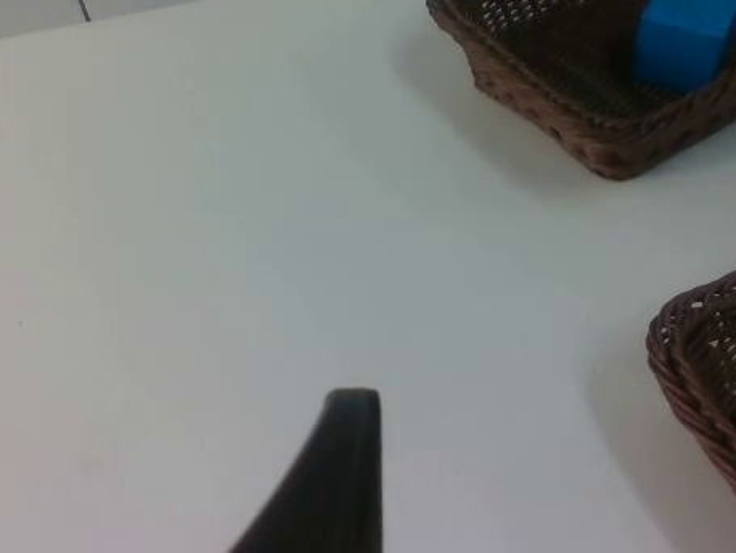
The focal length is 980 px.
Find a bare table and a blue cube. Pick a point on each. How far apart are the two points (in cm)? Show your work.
Bare table: at (182, 232), depth: about 59.8 cm
Blue cube: at (688, 31), depth: about 58.4 cm
Gap in the image plane: about 32.4 cm
Depth gap = 59.8 - 58.4 = 1.4 cm
Total distance = sqrt(gap in the image plane^2 + depth gap^2) = sqrt(32.4^2 + 1.4^2) = 32.4 cm
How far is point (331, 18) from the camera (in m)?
0.734
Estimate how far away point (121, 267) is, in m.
0.582
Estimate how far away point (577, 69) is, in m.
0.648
